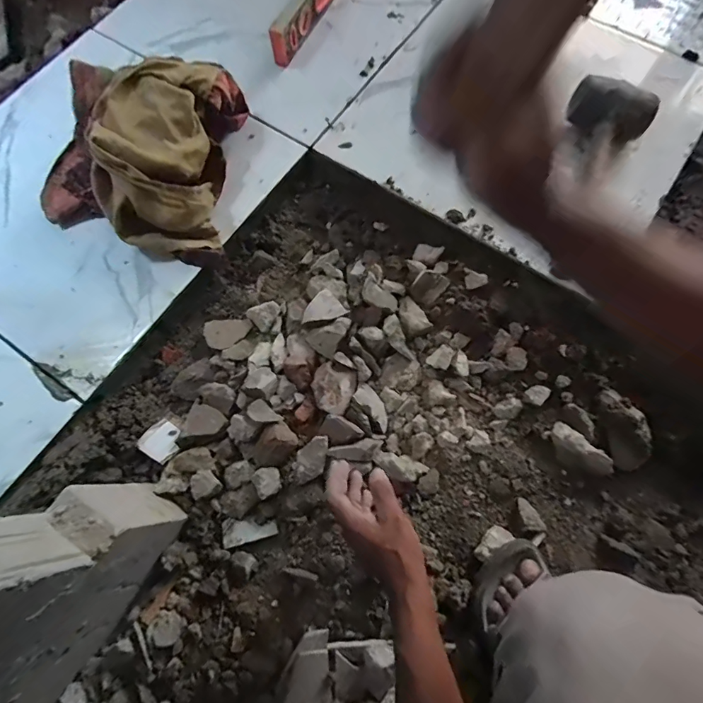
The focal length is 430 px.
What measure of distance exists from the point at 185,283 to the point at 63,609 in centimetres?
40.9

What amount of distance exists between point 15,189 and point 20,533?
576 millimetres

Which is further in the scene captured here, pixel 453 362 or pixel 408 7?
pixel 408 7

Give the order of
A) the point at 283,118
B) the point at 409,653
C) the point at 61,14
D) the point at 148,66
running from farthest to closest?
1. the point at 61,14
2. the point at 283,118
3. the point at 148,66
4. the point at 409,653

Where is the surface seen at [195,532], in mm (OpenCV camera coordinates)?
(-206, 239, 566)

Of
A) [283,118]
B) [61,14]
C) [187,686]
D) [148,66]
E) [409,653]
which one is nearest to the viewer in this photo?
[409,653]

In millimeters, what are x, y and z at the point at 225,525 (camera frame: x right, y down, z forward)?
(-172, 236, 583)

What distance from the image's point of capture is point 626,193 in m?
0.643

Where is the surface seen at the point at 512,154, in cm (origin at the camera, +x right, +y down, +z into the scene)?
(8.4, -10.2, 22.3)

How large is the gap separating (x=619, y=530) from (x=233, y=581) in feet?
1.645

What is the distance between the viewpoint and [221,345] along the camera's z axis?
0.630 metres

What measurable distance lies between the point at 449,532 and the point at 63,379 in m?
0.553

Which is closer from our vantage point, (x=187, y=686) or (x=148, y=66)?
(x=187, y=686)

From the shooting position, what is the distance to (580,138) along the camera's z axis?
66.1cm

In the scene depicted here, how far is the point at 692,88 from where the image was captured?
2.347 ft

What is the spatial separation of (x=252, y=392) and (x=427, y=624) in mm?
351

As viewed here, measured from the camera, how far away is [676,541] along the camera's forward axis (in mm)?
547

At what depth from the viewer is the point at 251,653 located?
20.53 inches

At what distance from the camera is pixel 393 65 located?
2.437 feet

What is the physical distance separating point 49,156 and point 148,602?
69.1 centimetres

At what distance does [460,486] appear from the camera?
0.570m

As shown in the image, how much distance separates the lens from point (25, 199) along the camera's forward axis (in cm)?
67.6

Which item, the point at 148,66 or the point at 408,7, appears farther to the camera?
the point at 408,7
